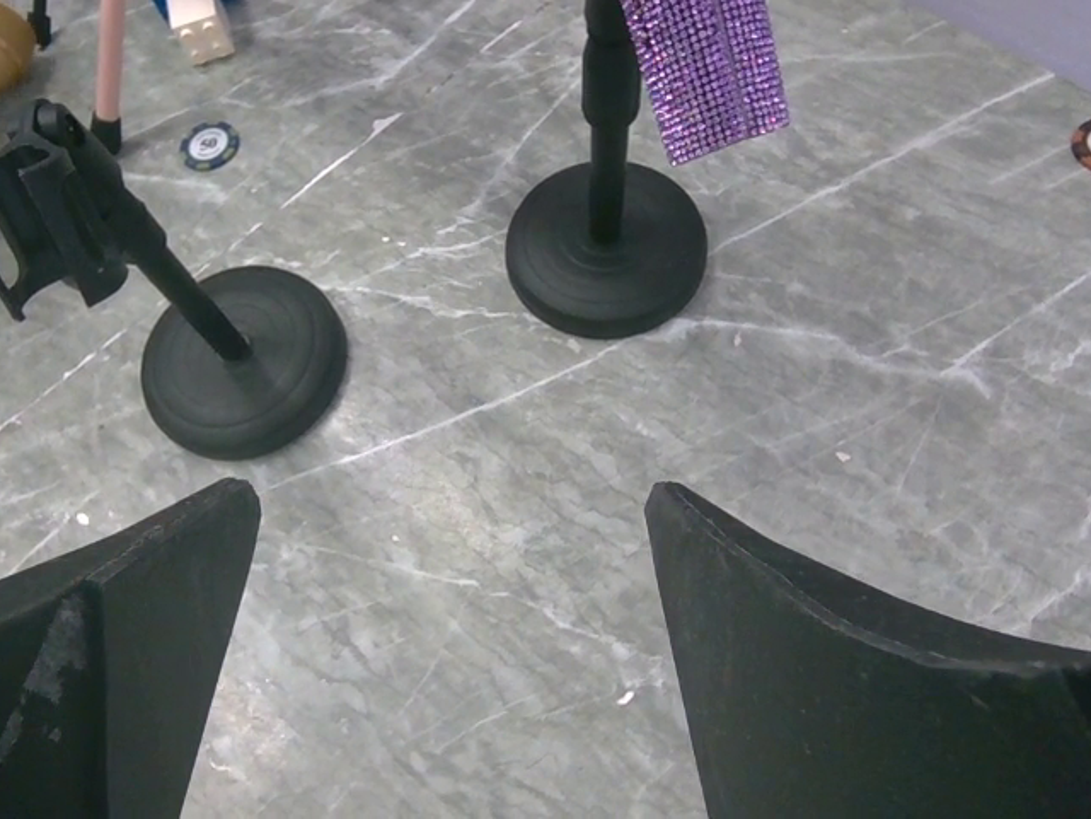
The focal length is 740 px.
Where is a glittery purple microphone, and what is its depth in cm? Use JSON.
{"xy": [704, 46], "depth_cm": 20.4}
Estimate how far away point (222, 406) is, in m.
0.388
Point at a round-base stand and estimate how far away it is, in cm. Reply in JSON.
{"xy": [234, 408], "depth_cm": 38.7}
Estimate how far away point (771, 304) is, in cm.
38.9
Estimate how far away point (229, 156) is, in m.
0.480
